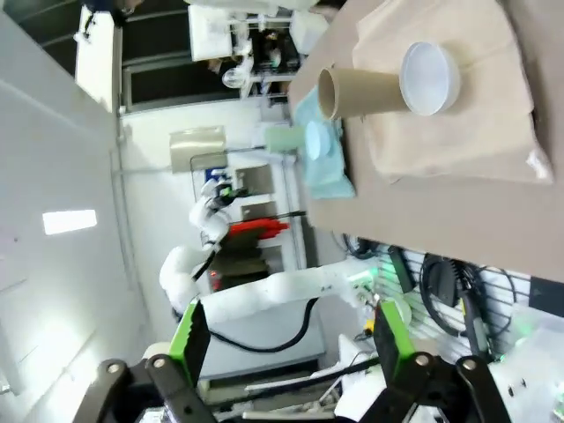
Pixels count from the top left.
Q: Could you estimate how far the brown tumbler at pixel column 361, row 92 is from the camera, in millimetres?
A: 453
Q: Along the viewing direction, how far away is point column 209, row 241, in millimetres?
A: 1299
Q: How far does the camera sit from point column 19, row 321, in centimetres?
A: 164.0
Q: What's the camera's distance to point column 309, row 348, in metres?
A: 4.476
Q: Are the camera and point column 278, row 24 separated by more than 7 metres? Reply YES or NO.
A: NO.
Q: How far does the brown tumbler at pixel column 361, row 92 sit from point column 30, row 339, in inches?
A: 101.6
